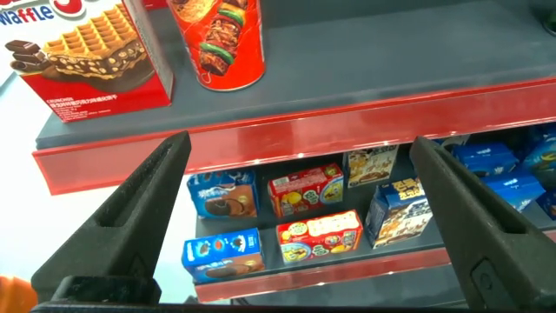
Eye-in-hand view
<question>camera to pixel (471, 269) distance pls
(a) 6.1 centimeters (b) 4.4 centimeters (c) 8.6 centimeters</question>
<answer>c</answer>
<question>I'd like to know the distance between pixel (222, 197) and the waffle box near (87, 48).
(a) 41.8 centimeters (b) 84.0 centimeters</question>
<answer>a</answer>
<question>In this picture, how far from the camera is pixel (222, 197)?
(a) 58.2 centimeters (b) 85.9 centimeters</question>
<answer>a</answer>
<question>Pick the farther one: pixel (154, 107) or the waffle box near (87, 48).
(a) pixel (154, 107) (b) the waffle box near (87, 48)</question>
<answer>a</answer>
